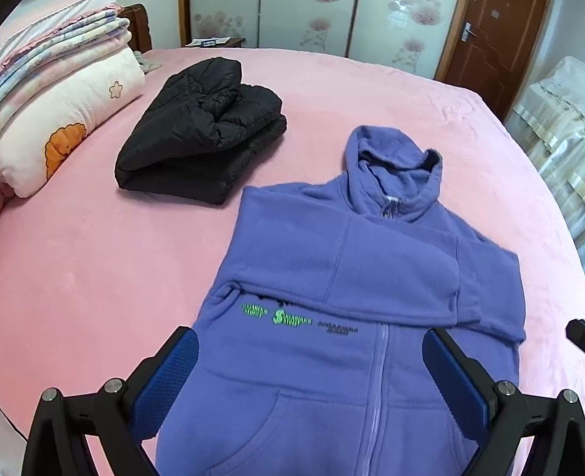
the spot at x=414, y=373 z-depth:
10.7 inches.
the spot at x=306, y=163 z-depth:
20.6 inches.
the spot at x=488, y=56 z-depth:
64.1 inches.
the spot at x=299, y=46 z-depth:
66.3 inches.
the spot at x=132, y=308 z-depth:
12.4 inches.
